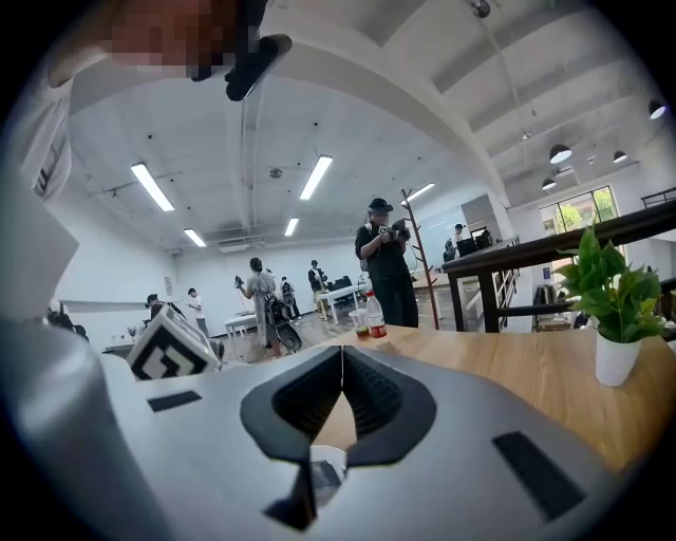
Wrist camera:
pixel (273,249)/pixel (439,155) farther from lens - pixel (273,249)
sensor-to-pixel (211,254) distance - 4.51 meters
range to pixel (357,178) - 4.00 meters
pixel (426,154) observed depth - 3.33 meters
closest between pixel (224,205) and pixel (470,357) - pixel (470,357)
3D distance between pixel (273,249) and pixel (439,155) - 6.00 meters
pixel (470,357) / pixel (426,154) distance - 4.75 meters
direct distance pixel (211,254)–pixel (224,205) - 2.25 meters
